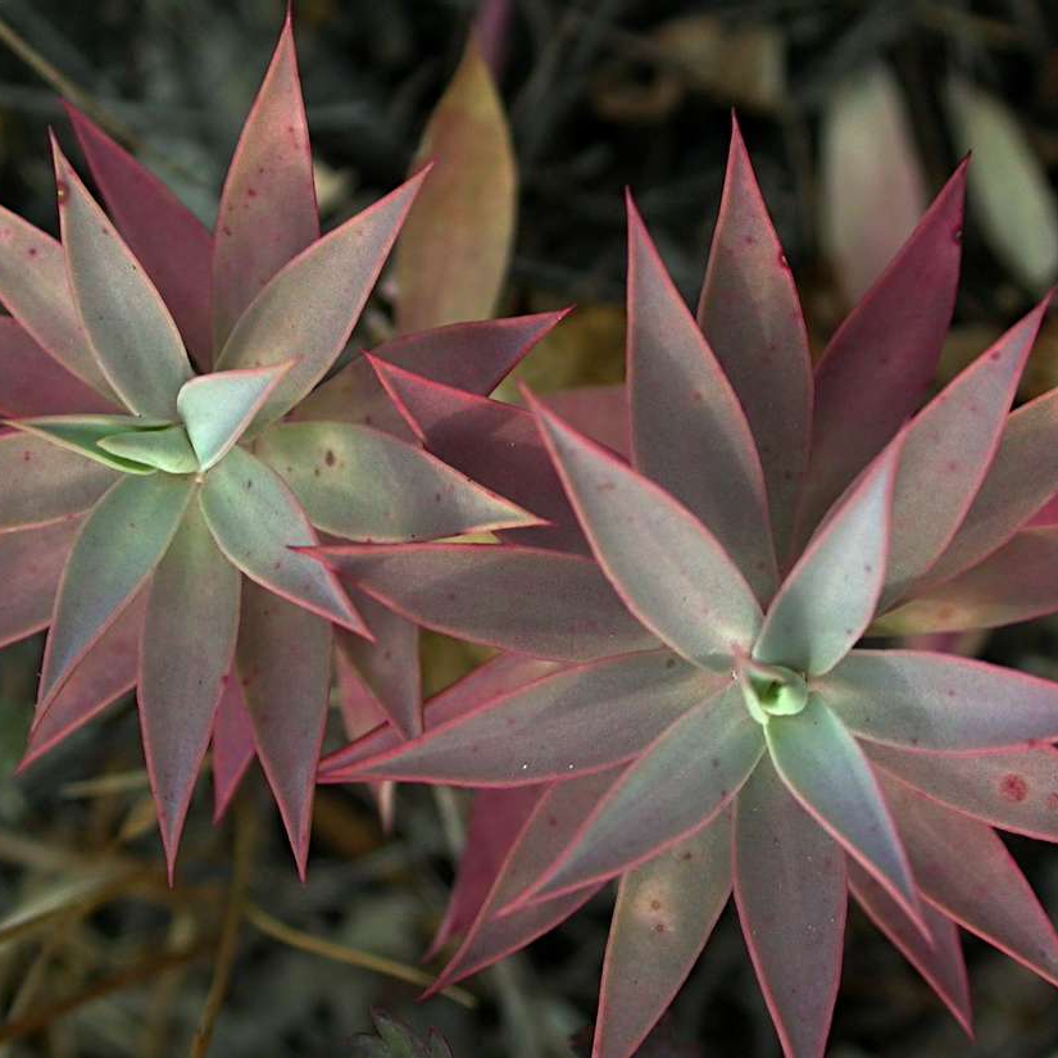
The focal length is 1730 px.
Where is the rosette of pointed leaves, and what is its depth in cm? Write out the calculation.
Pixel: (180, 459)
Opposite edges: (175, 854), (287, 25)
Size in pixels = sqrt((287 - 175)**2 + (854 - 25)**2) = 837 px
Real size ~ 13.9 cm
Distance = focal length * real size / size in pixels = 1730 * 13.9 / 837 = 28.7 cm
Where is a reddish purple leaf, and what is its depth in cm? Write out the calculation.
Pixel: (761, 336)
Opposite edges: (731, 121), (786, 548)
Size in pixels = sqrt((786 - 731)**2 + (548 - 121)**2) = 431 px
Real size ~ 7.0 cm
Distance = focal length * real size / size in pixels = 1730 * 7.0 / 431 = 28.1 cm
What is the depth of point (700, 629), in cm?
27.0
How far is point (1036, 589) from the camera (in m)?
0.289
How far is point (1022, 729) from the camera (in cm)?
24.9
